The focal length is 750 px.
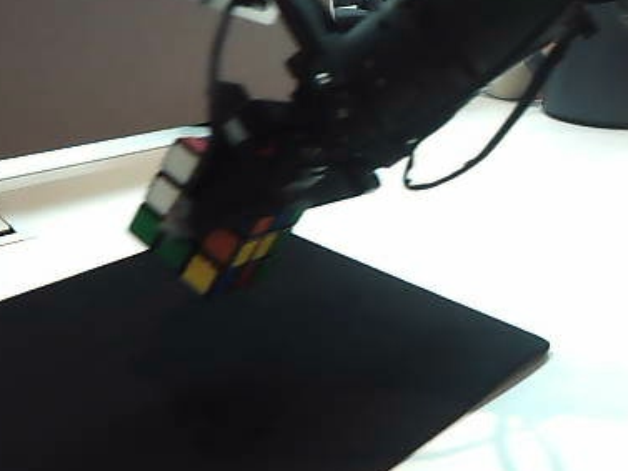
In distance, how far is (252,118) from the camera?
12.58 inches

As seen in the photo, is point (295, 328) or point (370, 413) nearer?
point (370, 413)

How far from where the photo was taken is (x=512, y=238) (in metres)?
0.589

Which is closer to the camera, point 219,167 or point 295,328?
point 219,167

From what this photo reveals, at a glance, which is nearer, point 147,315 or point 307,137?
point 307,137

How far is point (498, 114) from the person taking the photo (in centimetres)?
92.5

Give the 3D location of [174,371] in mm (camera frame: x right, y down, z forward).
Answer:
(-78, 76, 419)

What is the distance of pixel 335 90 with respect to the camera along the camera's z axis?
32.3cm

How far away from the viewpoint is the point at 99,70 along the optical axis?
2.407 ft

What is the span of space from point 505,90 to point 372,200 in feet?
1.340

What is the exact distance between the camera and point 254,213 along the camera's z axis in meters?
0.341

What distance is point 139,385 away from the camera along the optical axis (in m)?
0.407

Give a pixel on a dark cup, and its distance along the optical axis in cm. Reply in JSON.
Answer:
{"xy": [622, 64], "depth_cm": 83.9}

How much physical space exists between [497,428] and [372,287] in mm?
156

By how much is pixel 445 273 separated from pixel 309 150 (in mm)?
243

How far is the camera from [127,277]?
527mm

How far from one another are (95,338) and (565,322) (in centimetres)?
28.9

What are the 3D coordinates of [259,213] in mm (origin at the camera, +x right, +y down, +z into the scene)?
(-25, -10, 344)
